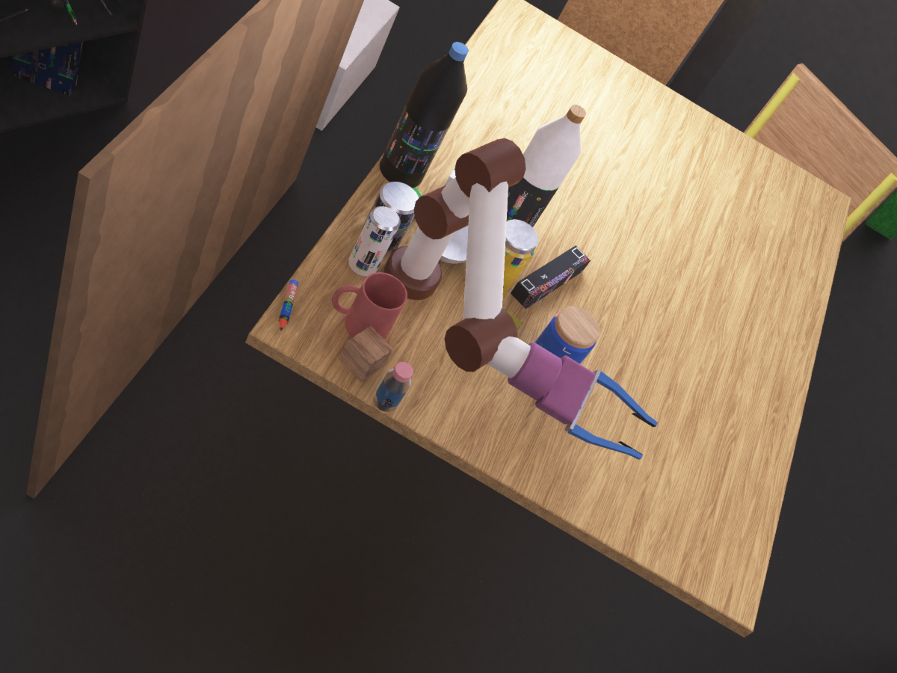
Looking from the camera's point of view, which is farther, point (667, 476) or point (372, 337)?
point (667, 476)

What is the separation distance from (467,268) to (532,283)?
1.190ft

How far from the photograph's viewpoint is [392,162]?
208.7 centimetres

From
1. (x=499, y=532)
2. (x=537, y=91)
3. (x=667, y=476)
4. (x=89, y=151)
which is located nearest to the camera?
(x=667, y=476)

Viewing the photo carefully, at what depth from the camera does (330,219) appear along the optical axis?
3.266 metres

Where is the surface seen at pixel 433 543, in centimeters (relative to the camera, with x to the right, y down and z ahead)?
(-3.8, 51.0, 277.3)

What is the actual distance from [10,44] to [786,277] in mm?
1965

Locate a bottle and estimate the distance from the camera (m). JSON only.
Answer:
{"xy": [393, 387], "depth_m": 1.761}

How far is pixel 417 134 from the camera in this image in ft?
6.611

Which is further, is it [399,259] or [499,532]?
[499,532]

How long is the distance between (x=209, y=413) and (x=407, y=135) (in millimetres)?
1044

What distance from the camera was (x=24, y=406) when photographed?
2.589 m

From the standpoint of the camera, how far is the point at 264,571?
2.571m

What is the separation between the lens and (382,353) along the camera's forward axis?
180.7cm

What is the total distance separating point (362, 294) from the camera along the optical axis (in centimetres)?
180.8

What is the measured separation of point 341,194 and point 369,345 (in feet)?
5.264

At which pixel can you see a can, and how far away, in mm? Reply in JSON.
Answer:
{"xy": [374, 241], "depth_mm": 1882}

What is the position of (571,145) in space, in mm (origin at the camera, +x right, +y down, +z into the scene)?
(214, -333, 1958)

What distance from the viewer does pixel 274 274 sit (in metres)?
3.075
